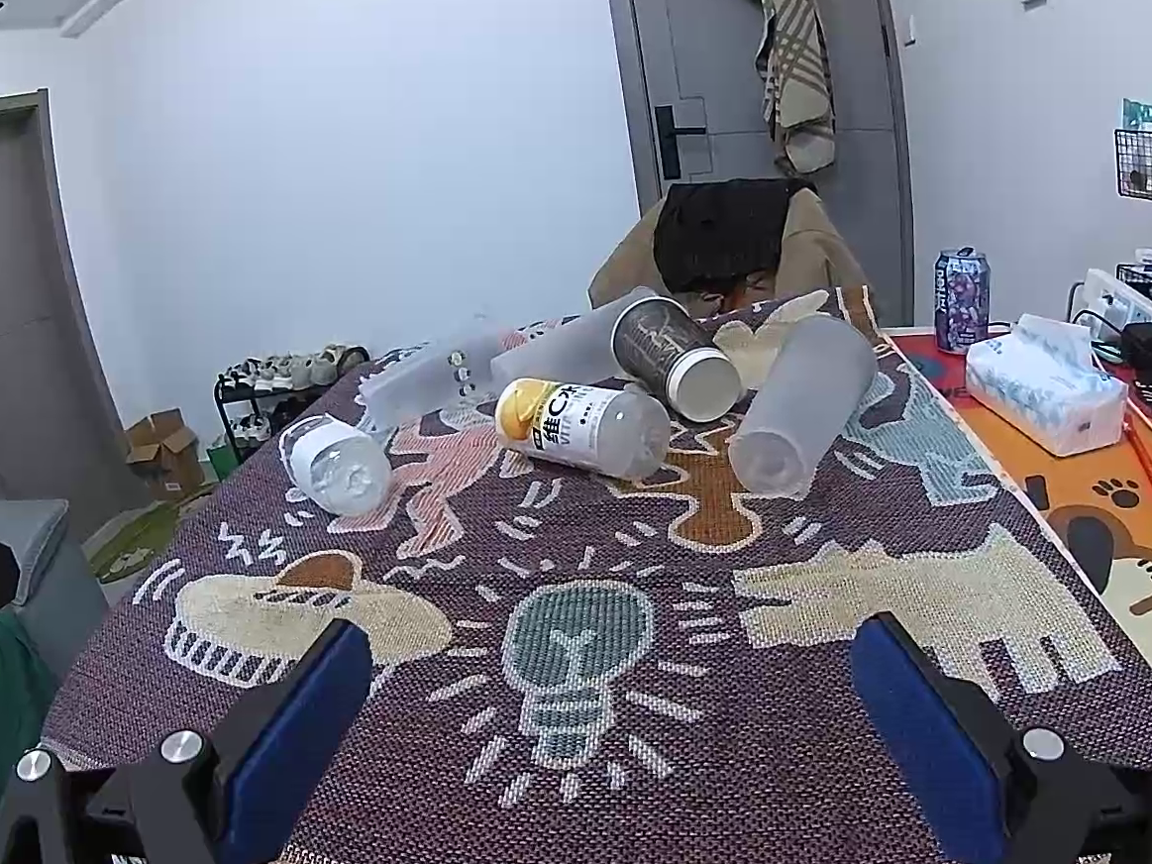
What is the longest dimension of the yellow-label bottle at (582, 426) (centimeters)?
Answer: 13.9 cm
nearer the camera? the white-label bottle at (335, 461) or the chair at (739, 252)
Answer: the white-label bottle
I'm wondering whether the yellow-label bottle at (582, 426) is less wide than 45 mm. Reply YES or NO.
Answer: NO
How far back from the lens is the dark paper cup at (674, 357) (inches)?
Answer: 20.2 in
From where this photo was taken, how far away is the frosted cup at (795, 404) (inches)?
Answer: 15.9 in
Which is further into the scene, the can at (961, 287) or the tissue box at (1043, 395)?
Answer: the can
